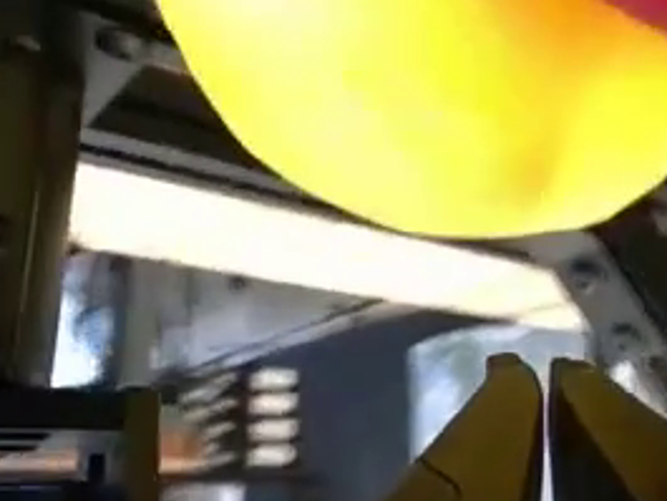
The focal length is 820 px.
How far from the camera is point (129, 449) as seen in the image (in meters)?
0.121

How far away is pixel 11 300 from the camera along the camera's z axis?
0.121 m

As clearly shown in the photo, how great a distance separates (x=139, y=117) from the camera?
211 mm

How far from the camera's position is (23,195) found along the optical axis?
0.122 metres

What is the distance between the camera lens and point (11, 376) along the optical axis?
123mm

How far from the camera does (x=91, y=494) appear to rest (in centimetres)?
13.3

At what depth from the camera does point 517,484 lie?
0.223 ft
